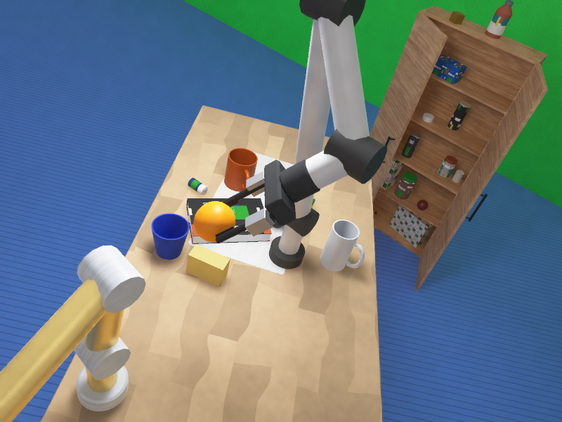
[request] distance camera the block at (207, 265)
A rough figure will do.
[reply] 40 in.
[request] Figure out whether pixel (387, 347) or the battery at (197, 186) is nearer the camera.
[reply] The battery at (197, 186).
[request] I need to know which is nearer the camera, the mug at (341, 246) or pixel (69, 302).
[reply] Pixel (69, 302).
